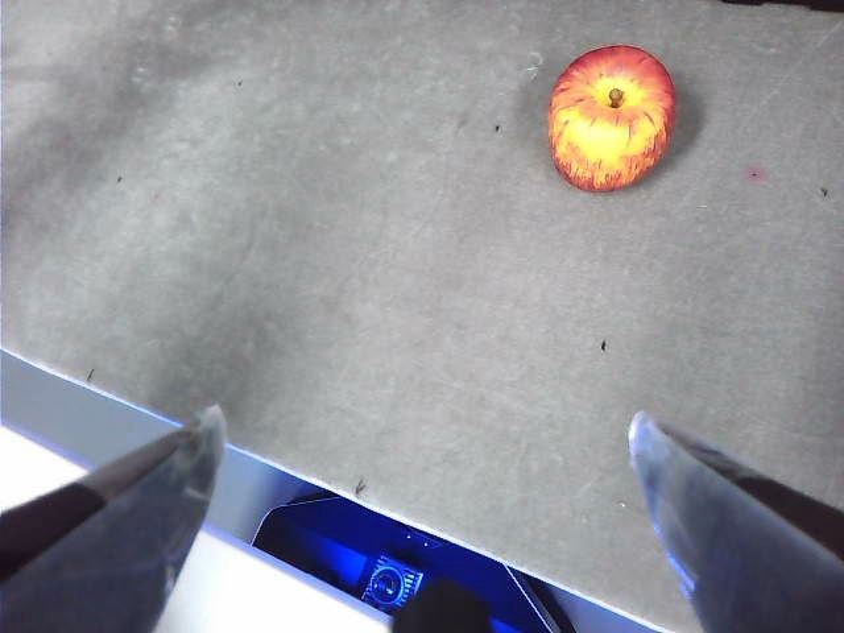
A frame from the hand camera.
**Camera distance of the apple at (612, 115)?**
Looks like 12.2 inches.

